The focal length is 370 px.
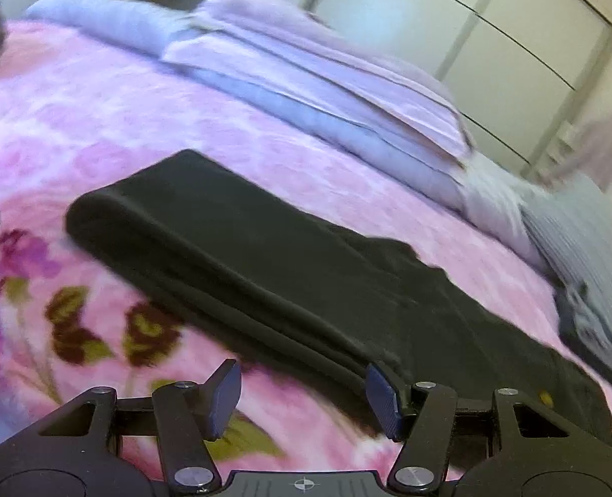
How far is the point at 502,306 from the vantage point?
1.937 ft

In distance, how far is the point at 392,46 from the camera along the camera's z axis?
7.126ft

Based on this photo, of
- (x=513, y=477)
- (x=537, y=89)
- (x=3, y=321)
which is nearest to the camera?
(x=513, y=477)

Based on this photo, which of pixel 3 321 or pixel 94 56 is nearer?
pixel 3 321

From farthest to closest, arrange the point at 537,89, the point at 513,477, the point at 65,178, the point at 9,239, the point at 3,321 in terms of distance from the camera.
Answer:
the point at 537,89, the point at 65,178, the point at 9,239, the point at 3,321, the point at 513,477

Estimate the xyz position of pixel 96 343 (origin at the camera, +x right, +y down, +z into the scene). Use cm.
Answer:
(-12.3, 5.4, 19.0)

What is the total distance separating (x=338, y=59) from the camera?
785 mm

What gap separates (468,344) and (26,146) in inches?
20.32

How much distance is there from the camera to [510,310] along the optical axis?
59.9 centimetres

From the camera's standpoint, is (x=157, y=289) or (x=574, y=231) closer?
(x=157, y=289)

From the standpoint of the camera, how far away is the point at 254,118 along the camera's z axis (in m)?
0.767

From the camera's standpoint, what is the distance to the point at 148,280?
23.7 centimetres

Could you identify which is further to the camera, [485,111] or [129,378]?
[485,111]

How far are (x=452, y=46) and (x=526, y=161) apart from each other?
3.167 ft

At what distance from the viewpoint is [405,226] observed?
67.4cm

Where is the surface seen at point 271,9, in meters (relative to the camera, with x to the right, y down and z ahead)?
(-0.081, -0.594, 0.790)

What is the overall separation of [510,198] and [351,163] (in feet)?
1.526

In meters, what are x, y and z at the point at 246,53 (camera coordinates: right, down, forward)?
(-0.138, -0.466, 0.797)

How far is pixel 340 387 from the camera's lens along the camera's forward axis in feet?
0.753

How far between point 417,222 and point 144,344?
0.616 meters

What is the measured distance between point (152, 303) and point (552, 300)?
0.934m

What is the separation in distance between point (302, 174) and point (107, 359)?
0.500 metres

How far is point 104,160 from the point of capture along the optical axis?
1.243 feet
